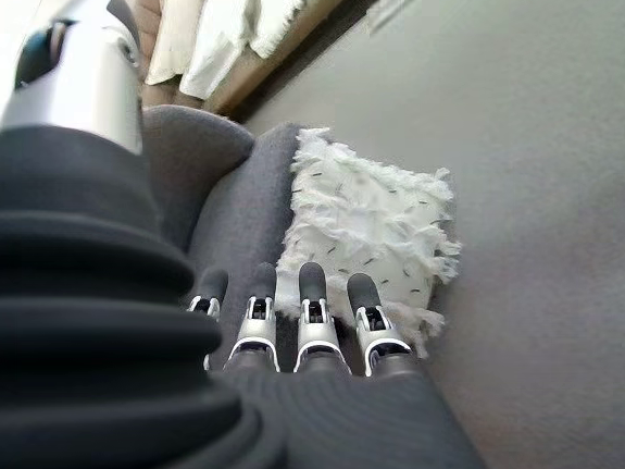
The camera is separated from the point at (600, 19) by 71.4 centimeters.
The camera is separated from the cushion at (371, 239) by 70.6 centimeters.
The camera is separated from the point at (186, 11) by 221.5 centimeters.
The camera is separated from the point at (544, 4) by 80.8 centimeters.
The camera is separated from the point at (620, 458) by 57.5 centimeters.
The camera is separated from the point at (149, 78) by 232.6 centimeters.
